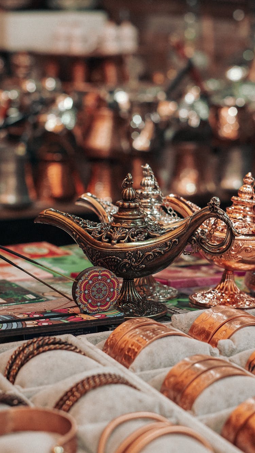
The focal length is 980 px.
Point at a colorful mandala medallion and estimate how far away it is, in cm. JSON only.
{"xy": [96, 289], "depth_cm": 99.0}
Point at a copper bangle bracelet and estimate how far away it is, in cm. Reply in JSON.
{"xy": [196, 378], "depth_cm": 81.7}
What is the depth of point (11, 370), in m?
0.860
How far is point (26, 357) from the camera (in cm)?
86.0
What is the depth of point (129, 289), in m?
1.056
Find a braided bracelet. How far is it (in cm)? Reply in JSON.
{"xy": [33, 352], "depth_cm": 86.1}
